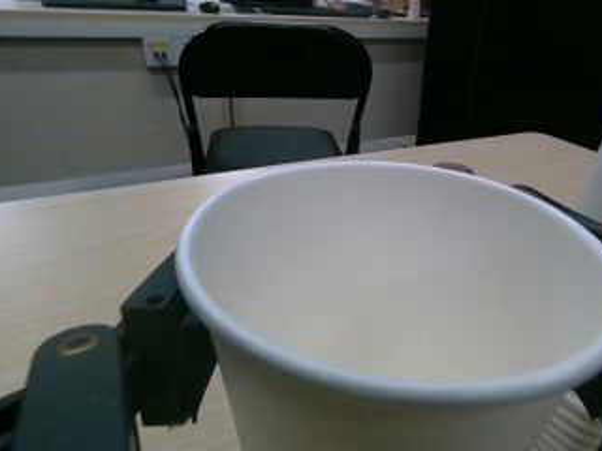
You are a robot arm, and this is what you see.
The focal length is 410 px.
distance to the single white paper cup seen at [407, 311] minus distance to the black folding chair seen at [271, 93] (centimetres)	-88
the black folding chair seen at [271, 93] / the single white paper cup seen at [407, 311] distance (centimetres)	95
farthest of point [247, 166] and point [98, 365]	point [247, 166]
